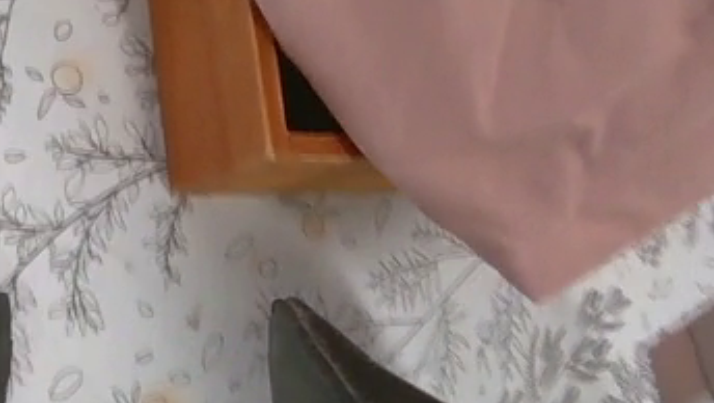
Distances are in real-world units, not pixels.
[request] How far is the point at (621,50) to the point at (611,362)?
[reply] ~176 mm
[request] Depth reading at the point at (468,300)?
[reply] ~320 mm
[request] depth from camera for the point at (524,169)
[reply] ~230 mm
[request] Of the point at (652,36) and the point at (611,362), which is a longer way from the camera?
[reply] the point at (611,362)
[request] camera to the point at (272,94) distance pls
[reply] ~218 mm
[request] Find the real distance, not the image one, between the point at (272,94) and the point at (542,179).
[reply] ~69 mm
